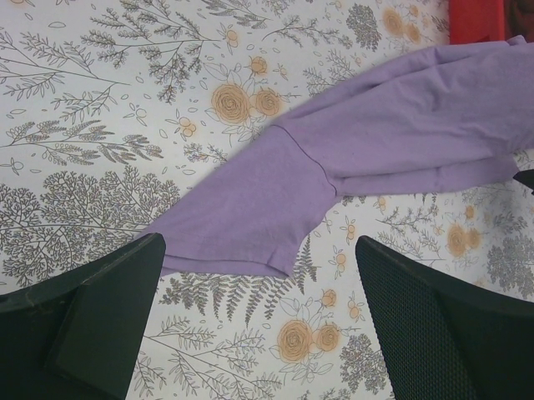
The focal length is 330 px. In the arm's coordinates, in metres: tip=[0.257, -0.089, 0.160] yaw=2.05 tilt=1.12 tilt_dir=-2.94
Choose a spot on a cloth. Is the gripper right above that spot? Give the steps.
Cloth: at (436, 120)
Going straight down, the gripper lands at: (175, 248)
Gap right in the picture ≈ 0.330 m
Gap up in the picture ≈ 0.175 m
Picture right, in the arm's axes = (cos(yaw), sin(yaw)) = (cos(2.05), sin(2.05)) = (-0.461, 0.887)
Picture up, in the arm's axes = (-sin(yaw), cos(yaw)) = (-0.887, -0.461)
Move = gap right × picture right + gap up × picture up = 0.330 × (-0.461, 0.887) + 0.175 × (-0.887, -0.461) = (-0.307, 0.212) m
Goal = tip + move = (0.257, -0.089) + (-0.307, 0.212) = (-0.050, 0.123) m
Length of the move = √((-0.307)² + 0.212²) = 0.373 m
Lined up (within 0.02 m)? 0.373 ≥ 0.02, so no
